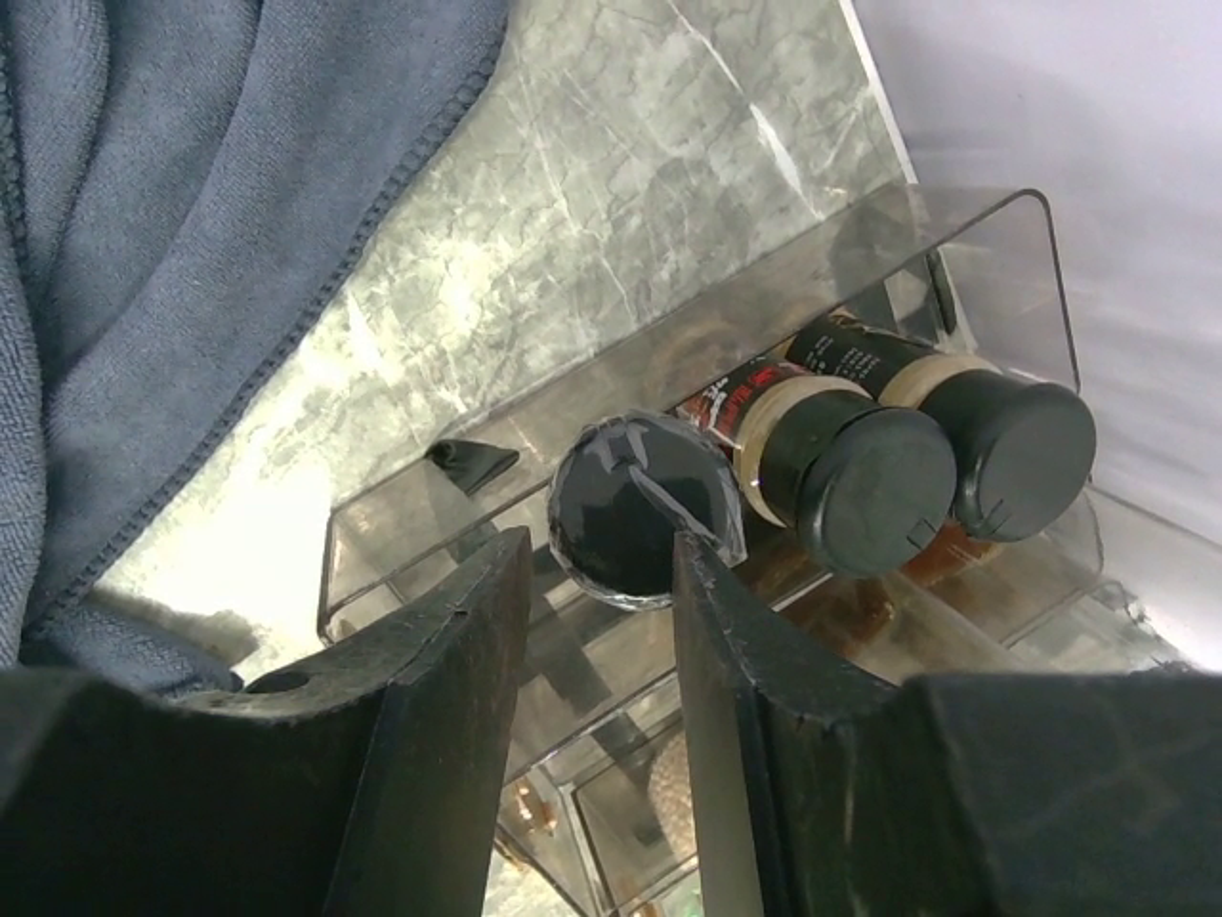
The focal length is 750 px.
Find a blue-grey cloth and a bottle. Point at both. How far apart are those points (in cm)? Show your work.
Blue-grey cloth: pixel (205, 153), depth ≈ 18.2 cm
Bottle: pixel (1020, 434), depth ≈ 17.1 cm
Offset across the image ≈ 20.5 cm
Depth offset = 18.2 - 17.1 = 1.1 cm
Straight-line distance = √(offset across the image² + depth offset²) = √(20.5² + 1.1²) = 20.5 cm
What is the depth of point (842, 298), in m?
0.200
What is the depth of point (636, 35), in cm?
21.4
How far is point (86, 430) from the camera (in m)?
0.192
